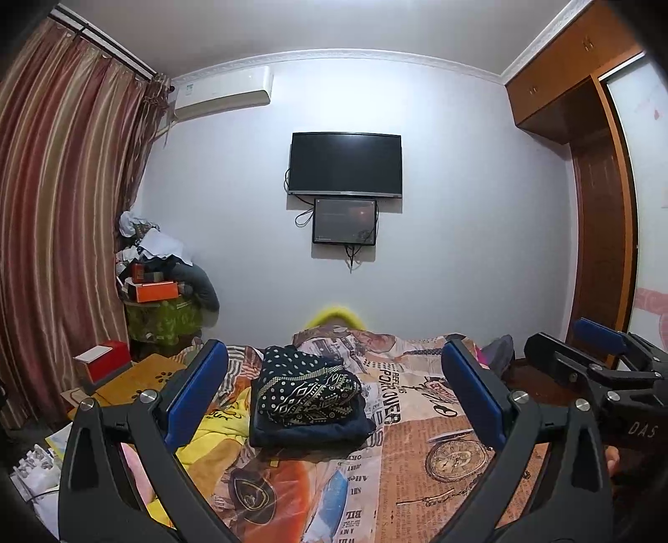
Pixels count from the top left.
Question: To set a cup at the far right of the pair in the image, next to which object should it go, the air conditioner or the television?
[1] the television [2] the air conditioner
Answer: [1]

Question: When passing the air conditioner over to the television, does the object travel rightward in the photo?
[1] no [2] yes
Answer: [2]

